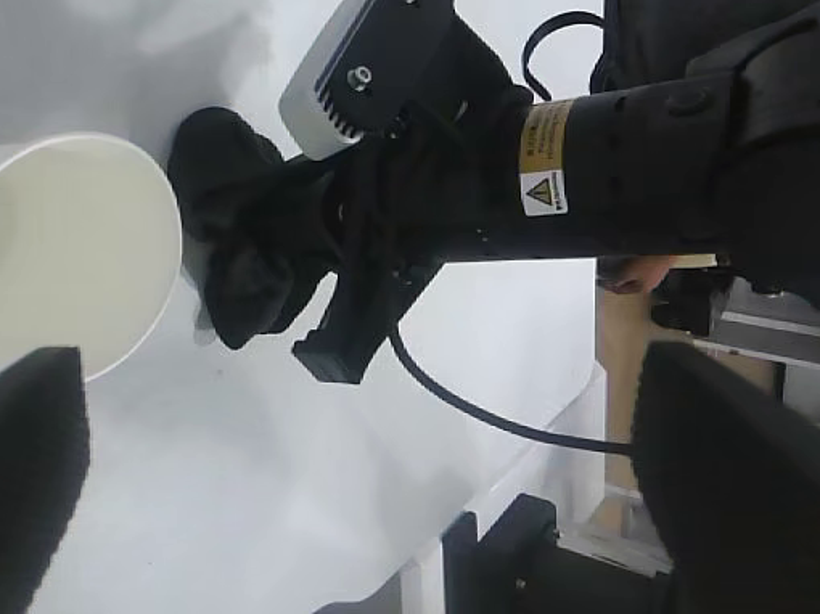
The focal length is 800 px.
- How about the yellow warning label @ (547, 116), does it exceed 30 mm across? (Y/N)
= N.
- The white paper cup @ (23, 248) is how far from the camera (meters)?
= 0.279
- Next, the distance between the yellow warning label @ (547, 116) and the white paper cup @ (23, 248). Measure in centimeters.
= 18.5
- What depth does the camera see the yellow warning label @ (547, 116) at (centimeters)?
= 26.3
